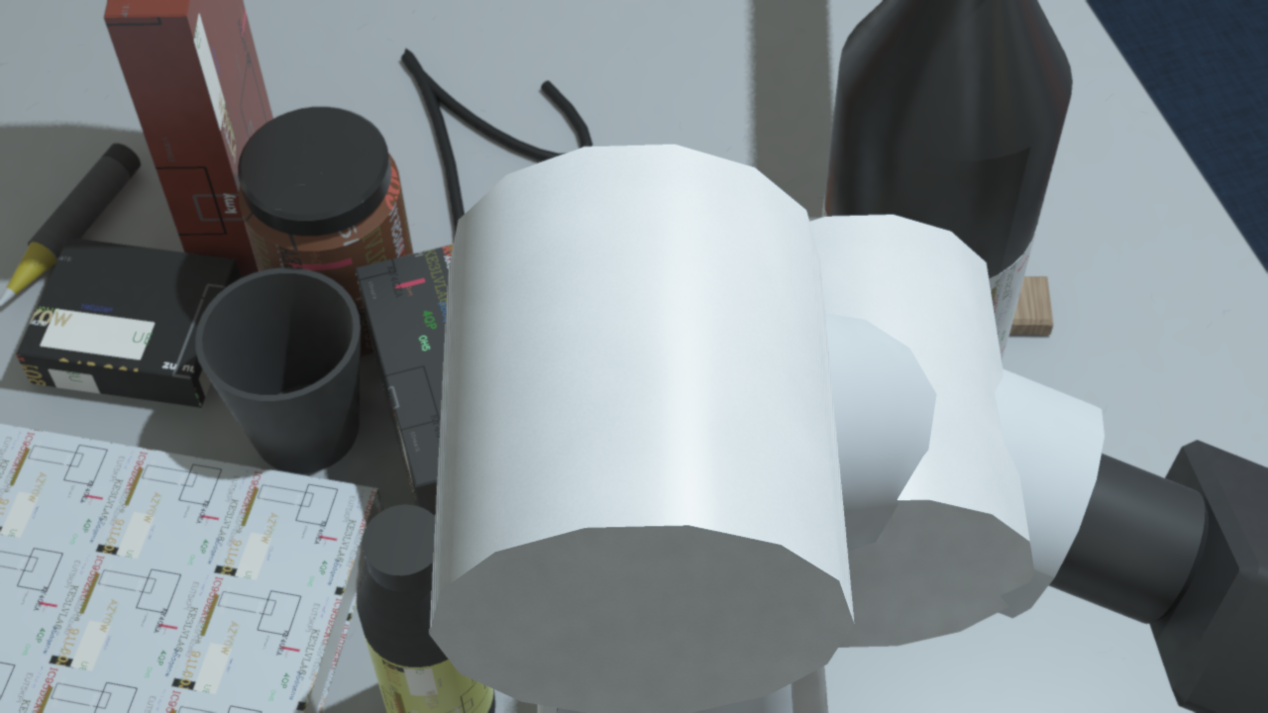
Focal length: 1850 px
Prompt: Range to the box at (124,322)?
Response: About 89.5 cm.

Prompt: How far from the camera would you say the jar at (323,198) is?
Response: About 82.7 cm.

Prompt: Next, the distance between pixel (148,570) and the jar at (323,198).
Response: About 18.2 cm.

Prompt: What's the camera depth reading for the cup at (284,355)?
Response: About 88.2 cm.

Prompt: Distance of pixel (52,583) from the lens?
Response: About 81.5 cm.

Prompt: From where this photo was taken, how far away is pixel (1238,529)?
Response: About 60.1 cm.

